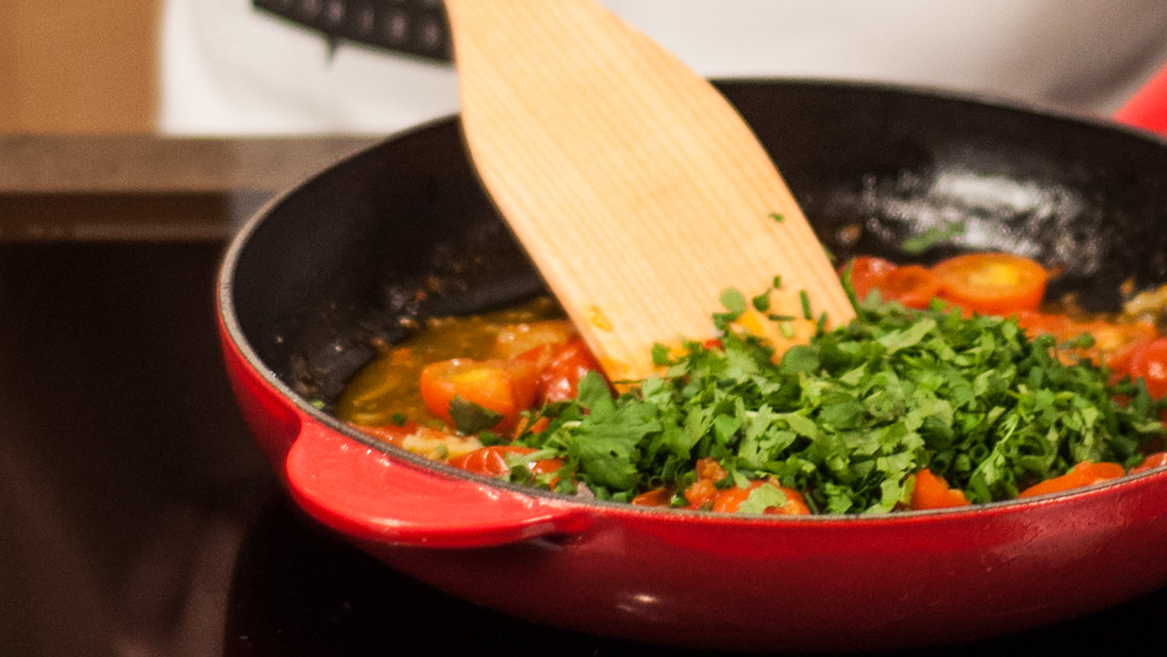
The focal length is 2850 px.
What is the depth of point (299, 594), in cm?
58.6
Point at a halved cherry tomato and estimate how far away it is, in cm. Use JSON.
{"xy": [991, 283], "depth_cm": 70.1}
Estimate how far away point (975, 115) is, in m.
0.744
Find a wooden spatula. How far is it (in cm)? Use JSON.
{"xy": [608, 147], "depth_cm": 68.4}
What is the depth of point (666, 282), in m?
0.667
